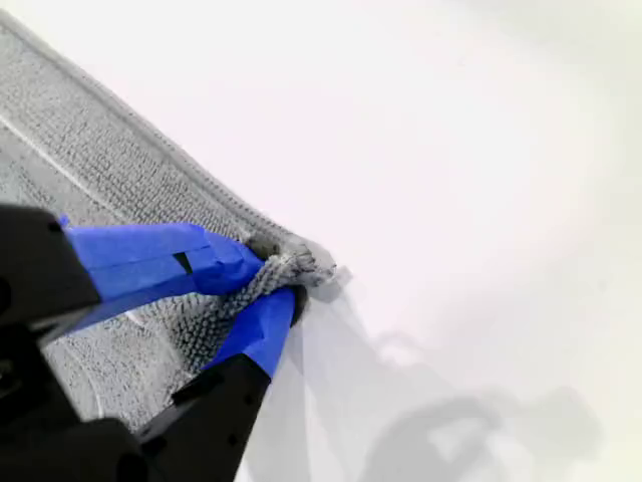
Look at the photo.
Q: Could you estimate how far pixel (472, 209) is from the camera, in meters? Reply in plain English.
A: Pixel (472, 209) has a depth from the camera of 0.154 m.
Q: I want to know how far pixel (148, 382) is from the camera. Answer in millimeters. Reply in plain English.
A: Pixel (148, 382) sits 155 mm from the camera.
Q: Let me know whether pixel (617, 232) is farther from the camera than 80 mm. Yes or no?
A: yes
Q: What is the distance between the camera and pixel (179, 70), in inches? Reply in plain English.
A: From the viewpoint of this photo, pixel (179, 70) is 6.8 in away.
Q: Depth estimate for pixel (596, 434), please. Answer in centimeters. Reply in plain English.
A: Pixel (596, 434) is at a depth of 14.5 cm.
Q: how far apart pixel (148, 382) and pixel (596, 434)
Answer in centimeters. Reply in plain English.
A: A straight line from pixel (148, 382) to pixel (596, 434) would be 14.8 cm long.
